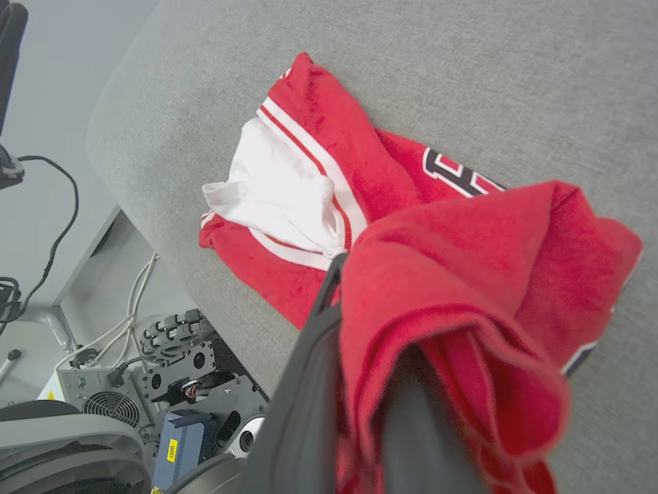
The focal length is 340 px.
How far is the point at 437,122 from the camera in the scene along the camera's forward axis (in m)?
0.22

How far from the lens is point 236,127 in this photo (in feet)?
1.07

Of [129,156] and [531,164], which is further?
[129,156]

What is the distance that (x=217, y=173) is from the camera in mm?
326

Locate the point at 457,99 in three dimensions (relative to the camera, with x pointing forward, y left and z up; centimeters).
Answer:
(21.4, -8.5, 9.9)

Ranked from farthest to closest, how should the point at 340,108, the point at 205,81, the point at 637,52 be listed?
1. the point at 205,81
2. the point at 340,108
3. the point at 637,52

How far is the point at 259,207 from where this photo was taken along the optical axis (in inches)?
10.26

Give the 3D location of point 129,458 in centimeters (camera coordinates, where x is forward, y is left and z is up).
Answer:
(30.3, 17.6, -18.7)

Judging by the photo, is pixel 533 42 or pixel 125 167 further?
pixel 125 167

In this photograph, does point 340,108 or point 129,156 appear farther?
point 129,156

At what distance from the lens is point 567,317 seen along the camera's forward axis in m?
0.16

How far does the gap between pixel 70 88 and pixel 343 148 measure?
0.87 m

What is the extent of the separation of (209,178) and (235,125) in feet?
0.19

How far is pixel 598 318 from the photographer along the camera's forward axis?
15.0cm

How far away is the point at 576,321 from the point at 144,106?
499mm

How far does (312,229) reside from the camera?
21.5 cm

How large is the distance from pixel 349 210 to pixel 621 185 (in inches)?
5.82

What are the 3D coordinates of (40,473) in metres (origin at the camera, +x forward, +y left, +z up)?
(0.250, 0.213, -0.167)

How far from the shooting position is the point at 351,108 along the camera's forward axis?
24.2 centimetres

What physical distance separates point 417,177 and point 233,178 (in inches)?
5.84

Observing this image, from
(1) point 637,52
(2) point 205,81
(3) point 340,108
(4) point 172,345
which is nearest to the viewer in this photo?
(1) point 637,52

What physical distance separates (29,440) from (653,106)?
45.9 cm

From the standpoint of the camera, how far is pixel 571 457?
146 millimetres
